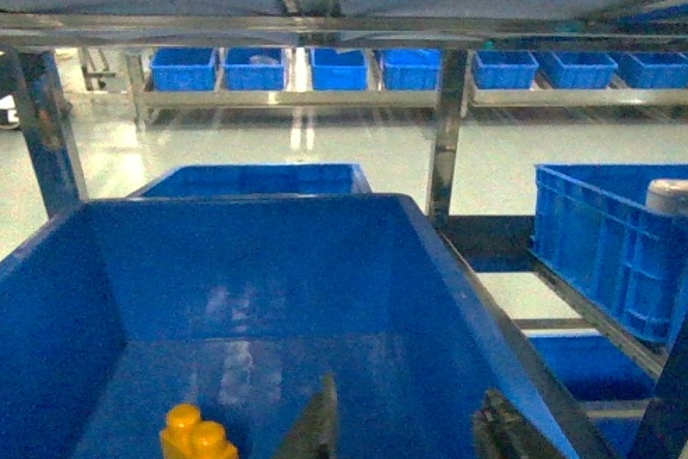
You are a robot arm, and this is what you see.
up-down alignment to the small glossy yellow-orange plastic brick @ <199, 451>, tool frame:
down by 25.0 cm
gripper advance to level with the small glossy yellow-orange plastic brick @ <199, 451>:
22.7 cm
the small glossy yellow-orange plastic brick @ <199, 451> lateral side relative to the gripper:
left
